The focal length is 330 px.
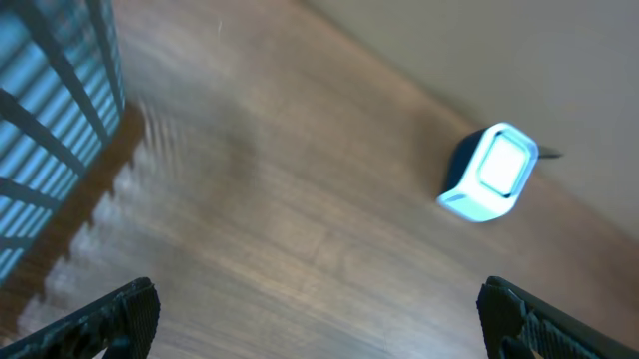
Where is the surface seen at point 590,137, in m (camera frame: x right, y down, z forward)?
(0.397, -0.064, 0.473)

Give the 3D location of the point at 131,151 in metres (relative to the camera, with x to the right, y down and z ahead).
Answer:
(-0.212, -0.033, 0.359)

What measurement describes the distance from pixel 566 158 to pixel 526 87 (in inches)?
6.65

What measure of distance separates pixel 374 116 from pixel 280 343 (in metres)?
0.33

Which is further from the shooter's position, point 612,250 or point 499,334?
point 612,250

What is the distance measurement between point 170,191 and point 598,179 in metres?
0.66

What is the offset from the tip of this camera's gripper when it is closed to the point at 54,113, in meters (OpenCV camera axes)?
(-0.171, -0.077, 0.112)

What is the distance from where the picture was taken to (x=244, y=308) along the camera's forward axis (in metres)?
0.36

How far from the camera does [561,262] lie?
54.9cm

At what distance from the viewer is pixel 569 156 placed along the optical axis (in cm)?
52.1

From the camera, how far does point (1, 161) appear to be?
0.18 meters

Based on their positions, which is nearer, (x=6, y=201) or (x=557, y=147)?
(x=6, y=201)

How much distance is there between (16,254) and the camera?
0.27 m

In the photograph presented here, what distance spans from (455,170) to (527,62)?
0.17 meters

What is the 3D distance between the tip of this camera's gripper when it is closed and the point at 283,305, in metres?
0.31

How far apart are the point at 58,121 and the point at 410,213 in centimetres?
40.5

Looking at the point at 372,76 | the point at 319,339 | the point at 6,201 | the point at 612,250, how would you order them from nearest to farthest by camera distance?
the point at 6,201, the point at 319,339, the point at 372,76, the point at 612,250

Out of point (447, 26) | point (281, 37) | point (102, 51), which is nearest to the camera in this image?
point (102, 51)

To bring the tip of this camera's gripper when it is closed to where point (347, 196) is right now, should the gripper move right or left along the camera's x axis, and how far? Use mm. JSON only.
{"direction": "right", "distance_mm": 37}

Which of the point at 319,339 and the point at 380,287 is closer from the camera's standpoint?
the point at 319,339

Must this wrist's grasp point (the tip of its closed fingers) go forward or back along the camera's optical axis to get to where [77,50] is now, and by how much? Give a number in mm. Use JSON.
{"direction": "forward", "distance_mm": 103}

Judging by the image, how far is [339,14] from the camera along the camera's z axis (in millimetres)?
480

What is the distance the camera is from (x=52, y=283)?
1.012ft

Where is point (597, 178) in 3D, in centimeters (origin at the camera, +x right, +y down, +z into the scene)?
(46.2, -0.5, 53.5)

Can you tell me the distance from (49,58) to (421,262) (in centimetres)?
44.1

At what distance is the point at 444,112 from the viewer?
21.05 inches

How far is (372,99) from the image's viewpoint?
490 mm
